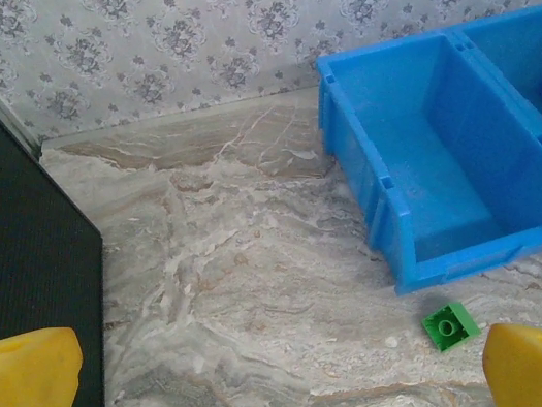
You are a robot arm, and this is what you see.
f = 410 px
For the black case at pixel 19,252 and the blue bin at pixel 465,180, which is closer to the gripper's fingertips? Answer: the black case
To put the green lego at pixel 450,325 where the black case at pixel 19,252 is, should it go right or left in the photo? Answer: left
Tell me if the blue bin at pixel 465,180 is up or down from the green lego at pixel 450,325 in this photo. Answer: up
